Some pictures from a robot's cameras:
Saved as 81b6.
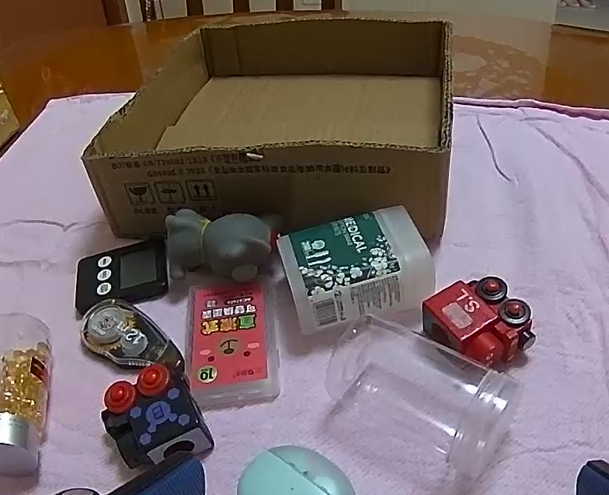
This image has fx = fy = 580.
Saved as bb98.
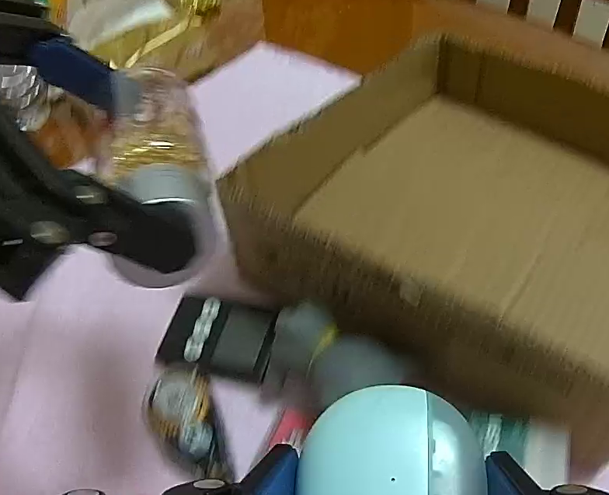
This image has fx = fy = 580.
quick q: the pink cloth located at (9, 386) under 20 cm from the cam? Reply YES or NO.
NO.
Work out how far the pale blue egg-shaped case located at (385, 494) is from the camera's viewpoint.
Approx. 11.2 cm.
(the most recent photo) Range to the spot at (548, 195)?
Approx. 38.8 cm.
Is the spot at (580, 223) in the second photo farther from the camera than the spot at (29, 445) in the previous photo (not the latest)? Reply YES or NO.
YES.
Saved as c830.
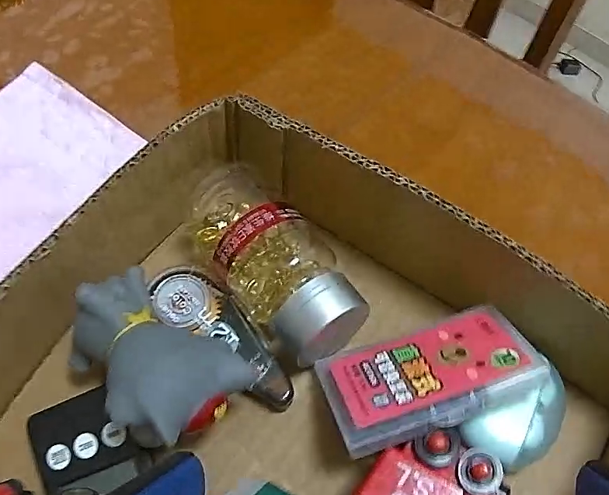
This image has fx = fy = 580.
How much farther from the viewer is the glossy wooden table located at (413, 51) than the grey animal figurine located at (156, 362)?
Approx. 21.9 cm.
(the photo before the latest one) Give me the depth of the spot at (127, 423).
Approx. 31.3 cm.
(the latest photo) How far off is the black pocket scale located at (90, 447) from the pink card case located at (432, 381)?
Approx. 14.6 cm.
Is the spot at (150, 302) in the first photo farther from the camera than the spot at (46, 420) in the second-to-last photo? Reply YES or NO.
YES.
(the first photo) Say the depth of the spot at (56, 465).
Approx. 30.0 cm.
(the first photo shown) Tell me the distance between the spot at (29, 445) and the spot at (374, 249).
Approx. 23.0 cm.
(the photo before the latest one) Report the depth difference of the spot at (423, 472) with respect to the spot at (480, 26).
Approx. -50.2 cm.
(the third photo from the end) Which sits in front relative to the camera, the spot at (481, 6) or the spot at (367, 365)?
The spot at (367, 365).
